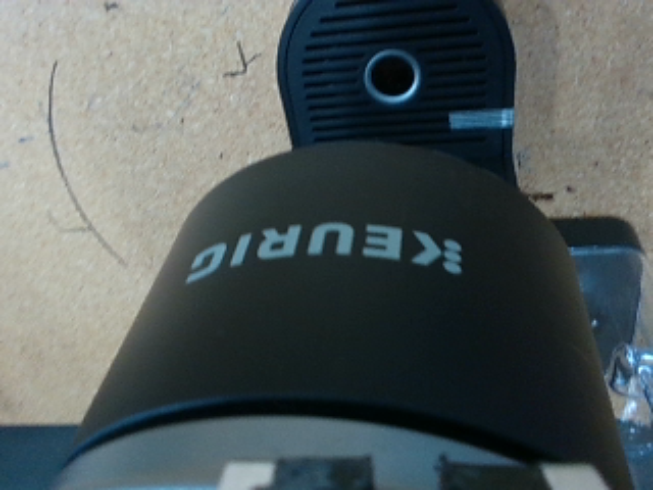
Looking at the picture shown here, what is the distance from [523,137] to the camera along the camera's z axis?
36.0 centimetres

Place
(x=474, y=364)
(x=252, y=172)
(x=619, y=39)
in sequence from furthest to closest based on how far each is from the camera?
(x=619, y=39), (x=252, y=172), (x=474, y=364)

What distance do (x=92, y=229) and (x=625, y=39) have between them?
0.36m

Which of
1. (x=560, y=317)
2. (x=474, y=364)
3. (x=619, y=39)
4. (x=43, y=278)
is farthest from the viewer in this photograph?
(x=43, y=278)

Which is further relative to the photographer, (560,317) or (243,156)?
(243,156)

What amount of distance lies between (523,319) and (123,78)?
315 mm

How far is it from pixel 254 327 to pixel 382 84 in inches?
9.31

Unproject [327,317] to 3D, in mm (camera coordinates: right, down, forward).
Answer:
(-2, 13, 106)

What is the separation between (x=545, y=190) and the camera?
0.38 metres

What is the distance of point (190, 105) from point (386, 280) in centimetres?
28.9

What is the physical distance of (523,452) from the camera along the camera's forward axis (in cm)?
9.5

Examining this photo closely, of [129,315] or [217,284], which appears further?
[129,315]

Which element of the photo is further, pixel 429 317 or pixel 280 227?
pixel 280 227

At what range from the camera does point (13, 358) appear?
21.80 inches

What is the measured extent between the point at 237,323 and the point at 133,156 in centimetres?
31.9

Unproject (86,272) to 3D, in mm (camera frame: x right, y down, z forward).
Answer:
(-189, 22, 473)

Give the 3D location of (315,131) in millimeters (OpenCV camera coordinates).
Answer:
(-12, -61, 339)

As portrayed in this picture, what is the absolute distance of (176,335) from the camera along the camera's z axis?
11.4 cm

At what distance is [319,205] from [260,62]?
24.0cm

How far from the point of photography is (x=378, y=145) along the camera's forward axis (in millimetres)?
148

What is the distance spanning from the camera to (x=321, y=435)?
0.09 meters

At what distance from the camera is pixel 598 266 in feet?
1.20

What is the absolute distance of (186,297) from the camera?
0.12 metres
